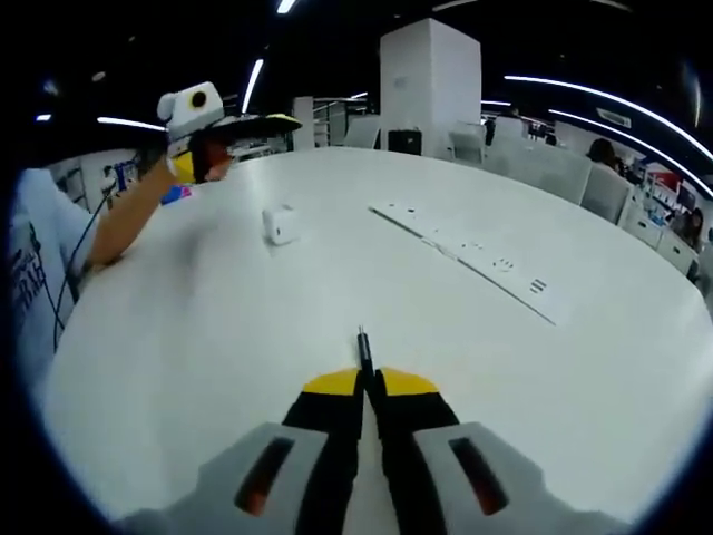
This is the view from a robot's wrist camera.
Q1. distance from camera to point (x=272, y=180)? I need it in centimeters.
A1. 62.7 centimeters

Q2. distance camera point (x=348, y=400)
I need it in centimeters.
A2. 7.8 centimeters

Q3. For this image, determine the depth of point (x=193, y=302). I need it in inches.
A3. 6.9 inches

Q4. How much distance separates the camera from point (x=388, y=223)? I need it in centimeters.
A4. 30.8 centimeters

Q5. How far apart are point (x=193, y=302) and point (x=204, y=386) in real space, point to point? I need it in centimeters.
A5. 10.0 centimeters

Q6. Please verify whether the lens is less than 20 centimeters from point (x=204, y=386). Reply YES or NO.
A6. YES

